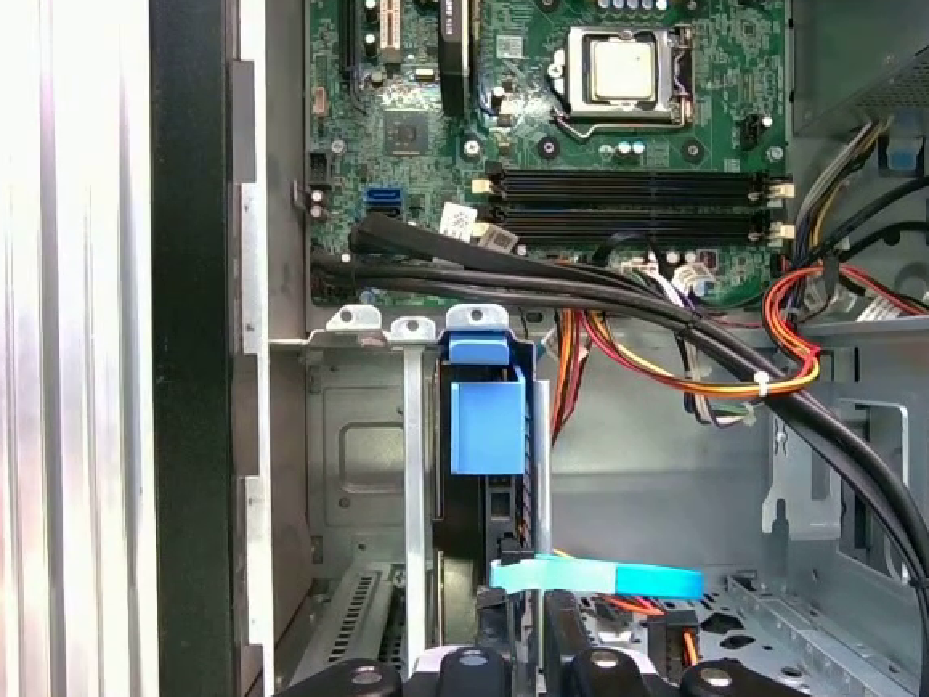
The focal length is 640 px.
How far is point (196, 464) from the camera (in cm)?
15.8
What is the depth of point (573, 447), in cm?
33.9
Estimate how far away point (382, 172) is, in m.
0.316
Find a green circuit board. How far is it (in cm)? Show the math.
Pixel: (358, 145)
Opposite edges: (310, 111), (783, 111)
Apparent size = 783 - 310 = 473 px
Physical size ≈ 24.3 cm
Distance = focal length × physical size / apparent size = 640 × 24.3 / 473 = 32.9 cm
